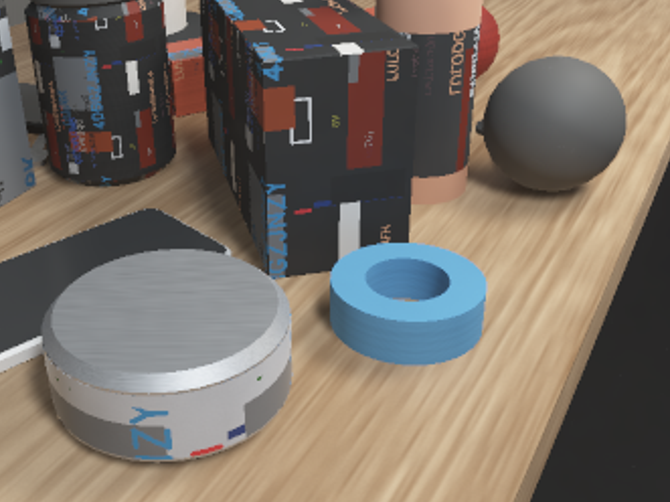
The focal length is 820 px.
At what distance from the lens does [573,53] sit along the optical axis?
2.152ft

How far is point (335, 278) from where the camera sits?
32.2 centimetres

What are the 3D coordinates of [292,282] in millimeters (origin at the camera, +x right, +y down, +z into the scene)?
(-19, 14, 355)

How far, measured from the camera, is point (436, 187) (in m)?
0.419

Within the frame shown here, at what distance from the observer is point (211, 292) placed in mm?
281

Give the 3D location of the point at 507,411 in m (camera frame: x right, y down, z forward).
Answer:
(0.056, 0.053, 0.286)

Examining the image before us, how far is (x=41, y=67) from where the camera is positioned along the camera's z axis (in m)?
0.411

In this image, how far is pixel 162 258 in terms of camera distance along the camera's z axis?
11.88 inches

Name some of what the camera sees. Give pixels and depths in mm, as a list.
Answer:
- box [308, 116]: 325 mm
- jar [102, 67]: 403 mm
- phone [13, 302]: 322 mm

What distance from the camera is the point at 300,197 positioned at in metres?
0.341

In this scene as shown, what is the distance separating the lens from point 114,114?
416mm
